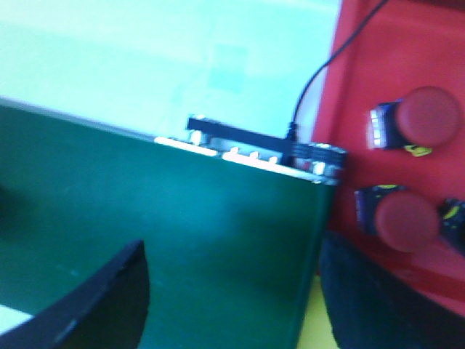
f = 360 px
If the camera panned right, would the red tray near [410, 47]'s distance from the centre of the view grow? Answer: No
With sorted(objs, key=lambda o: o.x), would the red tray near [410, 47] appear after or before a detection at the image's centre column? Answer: After
